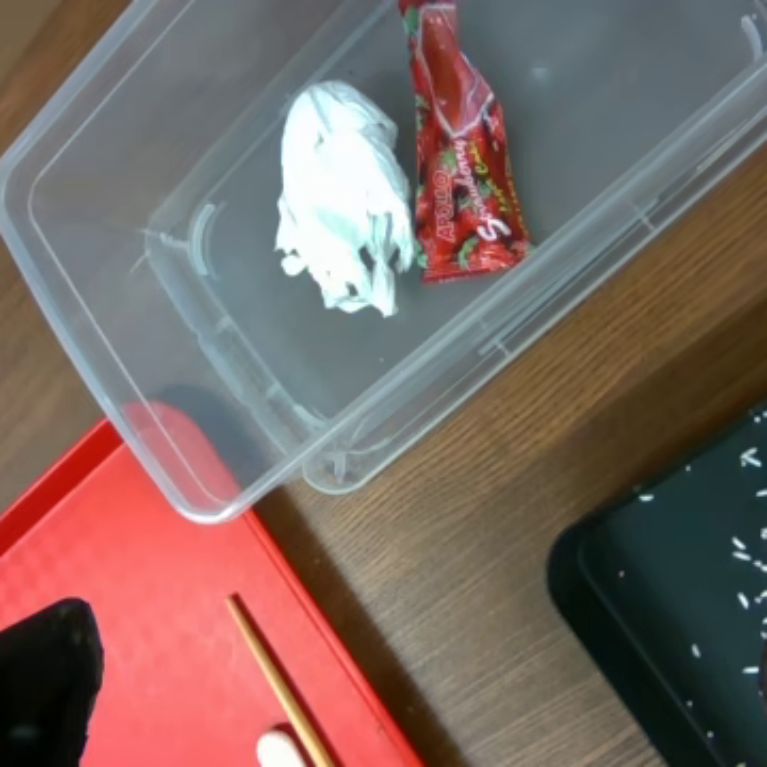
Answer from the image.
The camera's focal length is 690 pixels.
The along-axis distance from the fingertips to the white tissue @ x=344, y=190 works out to 25.5 centimeters.
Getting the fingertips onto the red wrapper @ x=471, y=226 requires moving 1.7 centimeters right, 0.5 centimeters up and 24.0 centimeters forward.
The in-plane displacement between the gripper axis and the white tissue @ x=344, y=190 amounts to 4.2 centimeters left and 1.9 centimeters up.
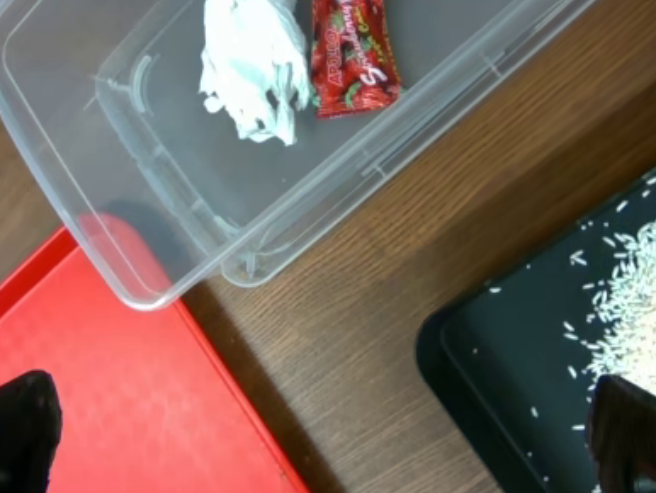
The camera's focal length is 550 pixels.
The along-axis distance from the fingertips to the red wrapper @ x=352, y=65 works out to 24.2 centimeters.
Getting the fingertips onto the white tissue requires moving 4.2 centimeters left, 1.9 centimeters up and 25.5 centimeters forward.
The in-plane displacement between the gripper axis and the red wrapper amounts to 1.5 centimeters right and 0.9 centimeters up.
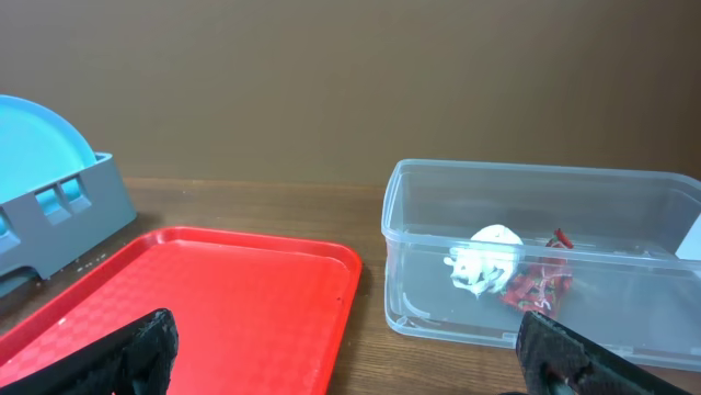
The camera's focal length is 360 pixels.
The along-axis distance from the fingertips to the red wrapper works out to 15.6 centimeters.
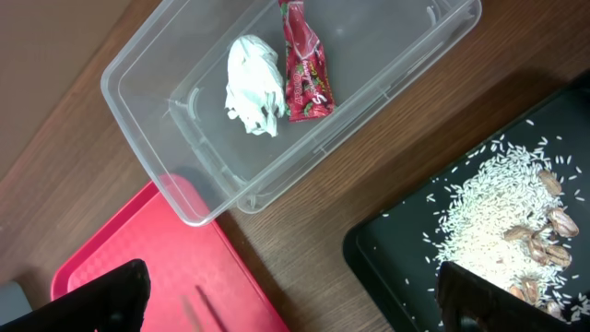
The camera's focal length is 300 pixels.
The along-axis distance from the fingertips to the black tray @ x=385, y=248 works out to 17.1 centimeters.
